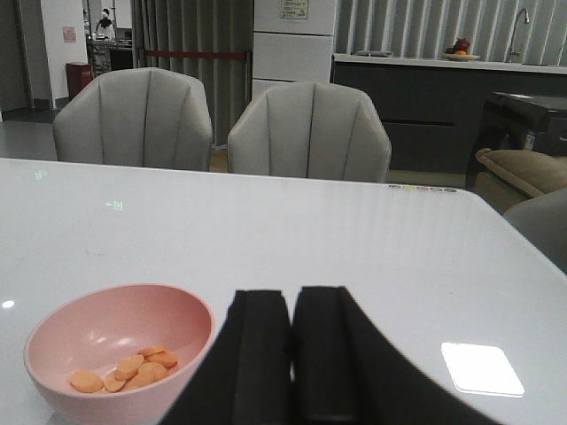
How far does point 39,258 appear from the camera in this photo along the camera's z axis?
551 mm

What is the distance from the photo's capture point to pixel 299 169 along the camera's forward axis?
1.355m

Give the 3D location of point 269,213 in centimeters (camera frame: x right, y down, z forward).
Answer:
(-1.9, 1.9, 72.9)

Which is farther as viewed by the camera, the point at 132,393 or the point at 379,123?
the point at 379,123

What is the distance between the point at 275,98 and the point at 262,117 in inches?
2.83

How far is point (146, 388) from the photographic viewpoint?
0.284 meters

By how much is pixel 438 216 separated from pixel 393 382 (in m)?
0.720

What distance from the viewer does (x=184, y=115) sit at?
4.371ft

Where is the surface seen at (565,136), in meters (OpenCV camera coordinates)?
(1.032, -0.237, 1.595)

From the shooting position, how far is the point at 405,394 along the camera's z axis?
0.246ft

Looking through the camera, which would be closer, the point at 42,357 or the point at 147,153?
the point at 42,357

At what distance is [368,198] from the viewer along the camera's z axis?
825 millimetres

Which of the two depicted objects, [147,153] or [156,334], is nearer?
[156,334]

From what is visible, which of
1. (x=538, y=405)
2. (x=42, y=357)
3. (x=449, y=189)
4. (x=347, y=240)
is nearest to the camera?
(x=42, y=357)

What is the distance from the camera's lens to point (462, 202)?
0.828 metres

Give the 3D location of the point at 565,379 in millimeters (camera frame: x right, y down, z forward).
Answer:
(256, 159, 394)

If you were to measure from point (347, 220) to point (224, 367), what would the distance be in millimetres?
644

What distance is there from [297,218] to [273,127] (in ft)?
2.153

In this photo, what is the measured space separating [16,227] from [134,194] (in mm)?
199

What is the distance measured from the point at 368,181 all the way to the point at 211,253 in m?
0.752

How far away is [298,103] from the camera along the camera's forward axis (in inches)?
52.70

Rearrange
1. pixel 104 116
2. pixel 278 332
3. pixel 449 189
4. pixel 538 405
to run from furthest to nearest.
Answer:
pixel 104 116, pixel 449 189, pixel 538 405, pixel 278 332

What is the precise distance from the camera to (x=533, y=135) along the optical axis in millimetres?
1646
